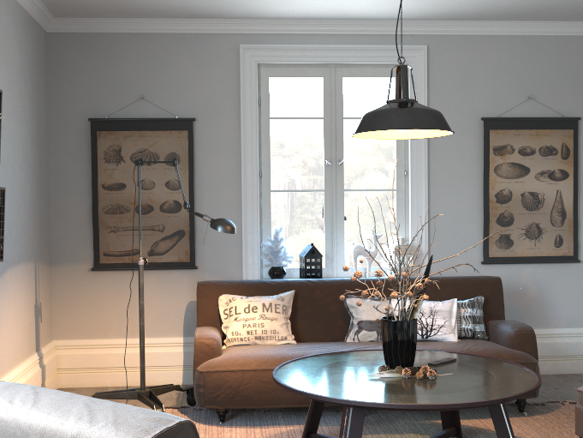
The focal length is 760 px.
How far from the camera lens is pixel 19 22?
4884mm

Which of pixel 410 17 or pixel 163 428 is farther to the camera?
pixel 410 17

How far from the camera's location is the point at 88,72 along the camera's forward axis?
18.6 feet

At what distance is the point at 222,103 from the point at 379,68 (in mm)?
1251

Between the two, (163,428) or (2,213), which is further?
(2,213)

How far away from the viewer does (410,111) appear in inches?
140

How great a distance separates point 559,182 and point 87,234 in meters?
3.65

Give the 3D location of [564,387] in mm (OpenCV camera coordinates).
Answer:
(1988, 1223, 5536)

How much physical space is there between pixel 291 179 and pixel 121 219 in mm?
1326

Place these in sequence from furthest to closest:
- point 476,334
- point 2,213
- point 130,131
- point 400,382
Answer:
point 130,131, point 476,334, point 2,213, point 400,382

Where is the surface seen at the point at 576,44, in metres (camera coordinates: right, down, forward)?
(2.23, -1.37, 6.01)

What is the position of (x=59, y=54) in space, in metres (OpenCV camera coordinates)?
(-1.73, -1.22, 5.65)

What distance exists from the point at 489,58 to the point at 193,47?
7.51 feet

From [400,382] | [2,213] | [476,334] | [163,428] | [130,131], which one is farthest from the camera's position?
[130,131]

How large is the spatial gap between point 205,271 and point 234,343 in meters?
0.98

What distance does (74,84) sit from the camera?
566 centimetres

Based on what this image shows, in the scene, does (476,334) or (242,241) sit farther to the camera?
(242,241)

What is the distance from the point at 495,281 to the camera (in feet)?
17.6

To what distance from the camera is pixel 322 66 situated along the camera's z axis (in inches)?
232

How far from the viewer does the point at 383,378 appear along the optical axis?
3.64 metres

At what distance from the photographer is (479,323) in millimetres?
5130

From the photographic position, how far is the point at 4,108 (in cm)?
452

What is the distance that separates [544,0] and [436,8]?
2.40ft
